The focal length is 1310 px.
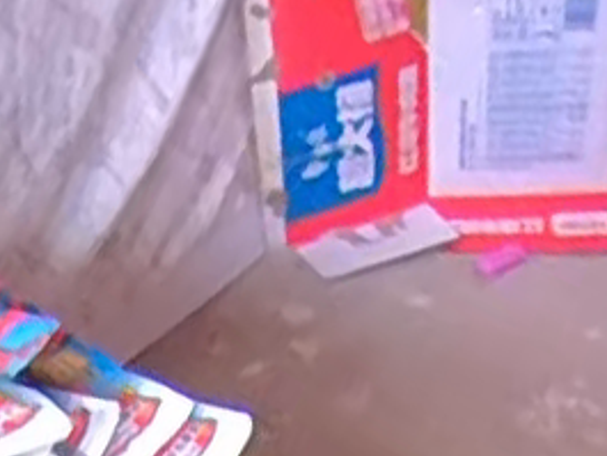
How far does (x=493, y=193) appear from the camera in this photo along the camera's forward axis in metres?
1.85

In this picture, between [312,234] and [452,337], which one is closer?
[452,337]

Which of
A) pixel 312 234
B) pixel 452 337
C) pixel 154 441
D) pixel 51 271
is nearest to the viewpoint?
pixel 154 441

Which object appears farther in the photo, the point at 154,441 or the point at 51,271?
the point at 51,271

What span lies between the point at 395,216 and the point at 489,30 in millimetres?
302

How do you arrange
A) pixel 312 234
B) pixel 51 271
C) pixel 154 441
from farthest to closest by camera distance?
pixel 312 234, pixel 51 271, pixel 154 441

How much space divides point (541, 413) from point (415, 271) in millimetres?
260

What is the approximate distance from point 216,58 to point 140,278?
275mm

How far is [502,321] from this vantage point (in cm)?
158.7

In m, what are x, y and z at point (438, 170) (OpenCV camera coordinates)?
(0.190, -0.081, 1.838)

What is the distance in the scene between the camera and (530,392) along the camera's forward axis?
1.55 m

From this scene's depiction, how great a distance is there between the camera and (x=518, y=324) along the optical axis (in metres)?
1.60

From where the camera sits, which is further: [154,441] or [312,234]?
[312,234]

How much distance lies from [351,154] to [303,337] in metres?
0.29

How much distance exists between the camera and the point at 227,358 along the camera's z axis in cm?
161.3

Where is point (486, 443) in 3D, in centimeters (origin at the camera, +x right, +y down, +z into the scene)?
(20.7, 24.3, 146.9)

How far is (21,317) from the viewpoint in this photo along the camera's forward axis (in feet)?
2.30

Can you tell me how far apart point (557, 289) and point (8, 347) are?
3.567ft

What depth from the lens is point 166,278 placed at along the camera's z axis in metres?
1.60

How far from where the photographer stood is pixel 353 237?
1.83m

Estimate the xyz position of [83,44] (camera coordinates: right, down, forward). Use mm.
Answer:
(-221, -185, 1353)

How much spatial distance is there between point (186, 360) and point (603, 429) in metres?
0.51

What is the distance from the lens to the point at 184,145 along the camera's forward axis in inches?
61.57
